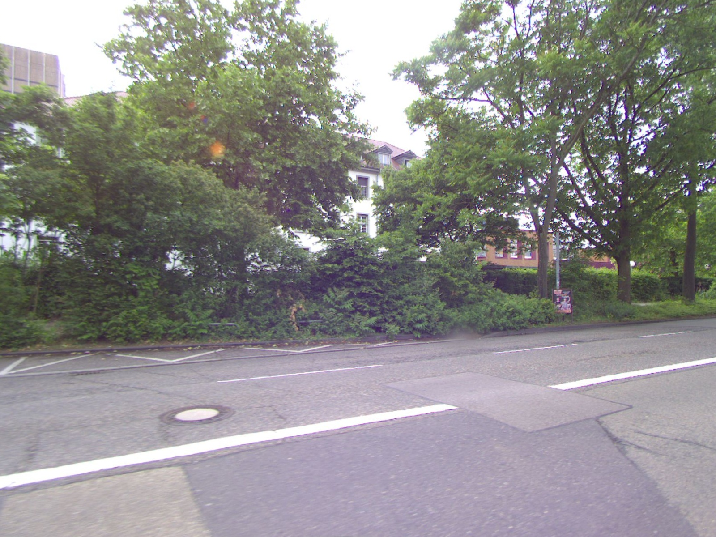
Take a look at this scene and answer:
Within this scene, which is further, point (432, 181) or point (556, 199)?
point (432, 181)

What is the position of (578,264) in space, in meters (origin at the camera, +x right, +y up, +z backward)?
(9.02, 0.15, -18.35)

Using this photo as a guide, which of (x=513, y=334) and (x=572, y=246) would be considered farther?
(x=572, y=246)

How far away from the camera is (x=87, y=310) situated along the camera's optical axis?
33.7 feet

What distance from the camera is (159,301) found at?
11621 mm

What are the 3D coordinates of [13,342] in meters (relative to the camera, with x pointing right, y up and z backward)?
(-7.65, -1.58, -9.54)

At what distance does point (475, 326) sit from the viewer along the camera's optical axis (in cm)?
1397

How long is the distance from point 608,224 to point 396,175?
465 inches

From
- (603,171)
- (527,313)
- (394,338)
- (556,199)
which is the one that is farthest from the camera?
(603,171)

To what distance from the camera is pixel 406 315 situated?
13049 millimetres

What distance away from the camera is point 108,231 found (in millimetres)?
10829

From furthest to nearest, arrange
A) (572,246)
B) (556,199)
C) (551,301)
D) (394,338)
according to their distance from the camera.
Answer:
(572,246) → (556,199) → (551,301) → (394,338)

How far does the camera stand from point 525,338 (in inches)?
476

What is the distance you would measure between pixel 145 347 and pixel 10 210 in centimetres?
425

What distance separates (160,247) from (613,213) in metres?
19.2

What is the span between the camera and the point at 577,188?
2248 centimetres

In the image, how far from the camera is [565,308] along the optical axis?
16.8 metres

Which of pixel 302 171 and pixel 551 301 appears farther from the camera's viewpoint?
pixel 302 171

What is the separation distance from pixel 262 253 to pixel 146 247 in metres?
2.92

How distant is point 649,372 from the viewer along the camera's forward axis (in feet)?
22.3

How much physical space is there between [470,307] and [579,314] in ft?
20.2

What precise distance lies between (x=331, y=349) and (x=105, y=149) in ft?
22.6

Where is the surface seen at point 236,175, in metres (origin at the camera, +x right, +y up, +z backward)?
(-5.37, 3.94, -19.32)
